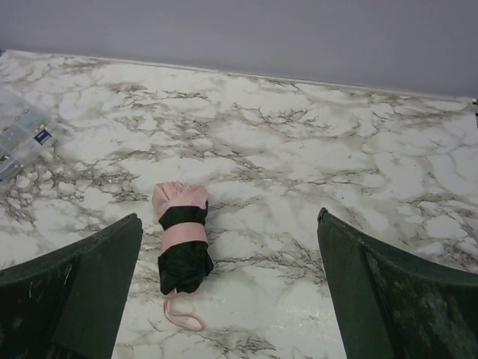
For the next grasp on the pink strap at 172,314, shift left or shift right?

Left.

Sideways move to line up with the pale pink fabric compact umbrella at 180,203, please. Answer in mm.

Left by 84 mm.

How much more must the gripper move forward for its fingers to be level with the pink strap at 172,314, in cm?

Roughly 4.5 cm.

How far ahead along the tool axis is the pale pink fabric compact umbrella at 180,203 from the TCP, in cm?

Roughly 17.7 cm.

